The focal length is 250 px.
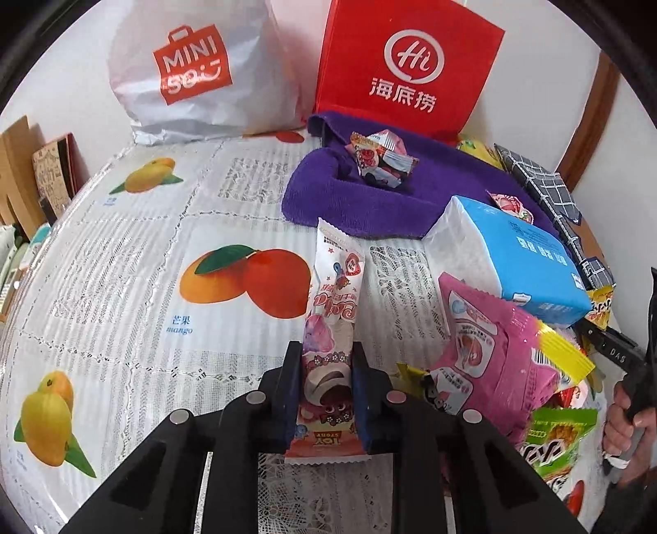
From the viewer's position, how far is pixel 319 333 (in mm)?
109

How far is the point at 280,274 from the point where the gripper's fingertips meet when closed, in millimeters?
55

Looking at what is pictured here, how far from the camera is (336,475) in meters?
0.092

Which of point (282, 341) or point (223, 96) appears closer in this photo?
point (282, 341)

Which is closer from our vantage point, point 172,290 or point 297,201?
point 172,290

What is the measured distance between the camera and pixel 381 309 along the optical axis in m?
0.153

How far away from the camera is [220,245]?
0.160 m

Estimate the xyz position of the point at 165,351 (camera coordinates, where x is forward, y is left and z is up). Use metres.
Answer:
(0.111, 0.084, -0.035)

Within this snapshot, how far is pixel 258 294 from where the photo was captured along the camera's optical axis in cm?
14.4

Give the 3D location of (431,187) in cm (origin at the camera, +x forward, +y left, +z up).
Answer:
(26.4, -12.8, 11.6)

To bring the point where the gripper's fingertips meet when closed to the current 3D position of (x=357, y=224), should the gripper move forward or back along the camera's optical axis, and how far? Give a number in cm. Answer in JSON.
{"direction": "forward", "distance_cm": 4.8}

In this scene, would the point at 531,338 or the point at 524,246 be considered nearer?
the point at 531,338

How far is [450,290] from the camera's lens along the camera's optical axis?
0.112 m

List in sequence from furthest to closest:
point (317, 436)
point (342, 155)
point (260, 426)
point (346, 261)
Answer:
1. point (342, 155)
2. point (346, 261)
3. point (317, 436)
4. point (260, 426)

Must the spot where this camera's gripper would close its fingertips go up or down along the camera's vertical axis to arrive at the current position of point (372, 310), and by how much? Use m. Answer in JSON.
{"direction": "up", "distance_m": 0.019}

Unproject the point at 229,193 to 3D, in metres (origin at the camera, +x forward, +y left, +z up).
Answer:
(0.195, 0.081, 0.078)

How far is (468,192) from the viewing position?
0.282 m

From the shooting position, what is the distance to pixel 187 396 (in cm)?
10.1

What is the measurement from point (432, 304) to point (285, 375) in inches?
4.60

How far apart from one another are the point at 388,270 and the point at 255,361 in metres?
0.108

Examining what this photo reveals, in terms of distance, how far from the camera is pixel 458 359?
9.2cm

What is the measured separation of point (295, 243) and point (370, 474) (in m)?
0.148

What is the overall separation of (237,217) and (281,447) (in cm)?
16.0

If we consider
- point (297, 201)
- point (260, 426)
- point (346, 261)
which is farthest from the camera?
point (297, 201)

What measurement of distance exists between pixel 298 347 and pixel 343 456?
5.5cm

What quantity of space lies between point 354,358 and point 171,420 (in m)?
0.076

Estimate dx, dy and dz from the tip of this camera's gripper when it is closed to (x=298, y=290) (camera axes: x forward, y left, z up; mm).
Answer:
(20, 15, 32)
